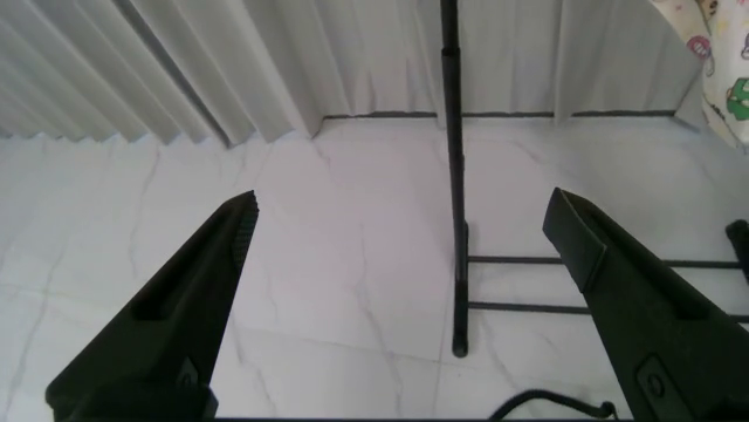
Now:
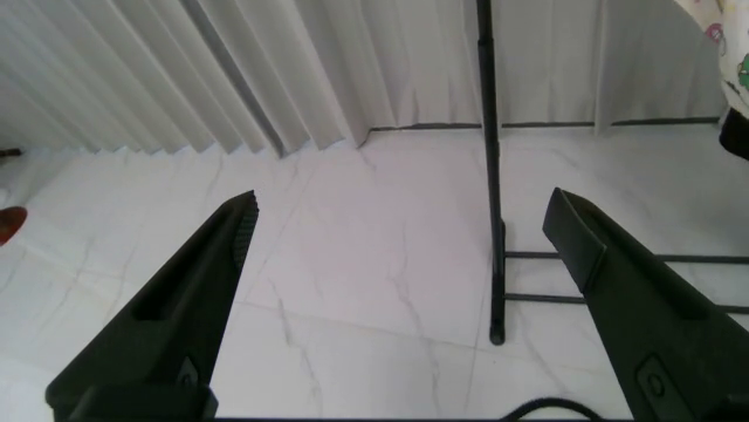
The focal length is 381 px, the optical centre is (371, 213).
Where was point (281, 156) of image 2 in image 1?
[227, 147]
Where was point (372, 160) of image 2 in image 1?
[327, 152]
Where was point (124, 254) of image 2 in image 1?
[48, 264]
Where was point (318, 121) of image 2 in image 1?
[266, 109]
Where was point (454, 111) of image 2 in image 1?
[413, 100]
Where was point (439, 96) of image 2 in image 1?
[397, 84]
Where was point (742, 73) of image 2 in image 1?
[731, 99]
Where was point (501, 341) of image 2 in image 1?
[464, 353]
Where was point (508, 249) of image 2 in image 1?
[471, 253]
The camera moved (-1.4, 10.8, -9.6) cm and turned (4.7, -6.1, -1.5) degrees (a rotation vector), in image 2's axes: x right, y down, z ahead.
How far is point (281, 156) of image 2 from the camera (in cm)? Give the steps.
Same point in image 1: (227, 147)
Lens distortion: small
Corrected for the turn = (227, 147) rotated by (-4.7, 6.1, 1.5) degrees = (274, 177)
Disparity in y = 177 - 156 = 21 px
Pixels from centre = 177 - 213 = -36 px
Depth = (focal length * move down - pixels from centre * move ahead) / disparity = (381 * 10.8 - (-36) * (-9.6)) / 21 = (4114.8 - 345.6) / 21 = 3769.2 / 21 = 179.5 cm
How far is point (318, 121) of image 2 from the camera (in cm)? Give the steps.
Same point in image 1: (266, 109)
Lens distortion: small
Corrected for the turn = (266, 109) rotated by (-4.7, 6.1, 1.5) degrees = (312, 142)
Disparity in y = 142 - 121 = 21 px
Pixels from centre = 142 - 213 = -71 px
Depth = (focal length * move down - pixels from centre * move ahead) / disparity = (381 * 10.8 - (-71) * (-9.6)) / 21 = (4114.8 - 681.6) / 21 = 3433.2 / 21 = 163.5 cm
